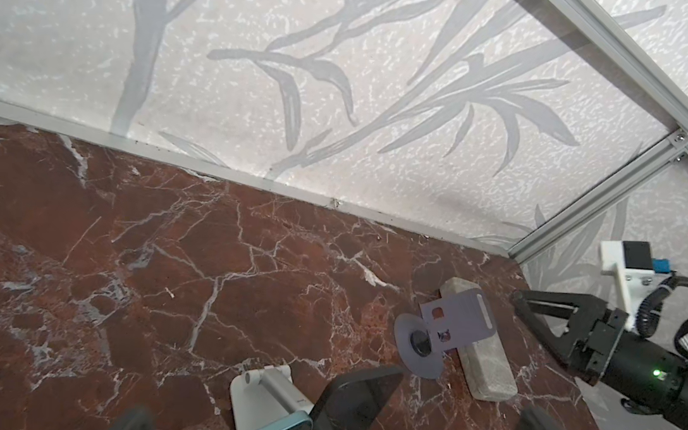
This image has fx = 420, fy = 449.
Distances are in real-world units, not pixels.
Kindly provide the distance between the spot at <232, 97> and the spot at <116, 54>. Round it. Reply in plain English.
The Euclidean distance from the spot at <232, 97> to the spot at <116, 54> measures 0.13 m.

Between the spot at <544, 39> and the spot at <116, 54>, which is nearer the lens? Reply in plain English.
Between the spot at <116, 54> and the spot at <544, 39>, the lens is nearest to the spot at <116, 54>.

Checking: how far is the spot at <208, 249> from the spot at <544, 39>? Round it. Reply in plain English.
The distance from the spot at <208, 249> to the spot at <544, 39> is 0.48 m.

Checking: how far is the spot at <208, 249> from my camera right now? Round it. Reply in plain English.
Looking through the camera, the spot at <208, 249> is about 0.47 m away.

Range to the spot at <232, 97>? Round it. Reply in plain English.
The estimated depth of the spot at <232, 97> from the camera is 0.50 m.

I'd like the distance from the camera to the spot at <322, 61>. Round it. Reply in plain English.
Seen from the camera, the spot at <322, 61> lies at a depth of 0.49 m.

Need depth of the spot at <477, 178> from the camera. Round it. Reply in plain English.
Along the camera's viewing axis, the spot at <477, 178> is 0.74 m out.

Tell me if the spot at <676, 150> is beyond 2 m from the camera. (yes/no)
no

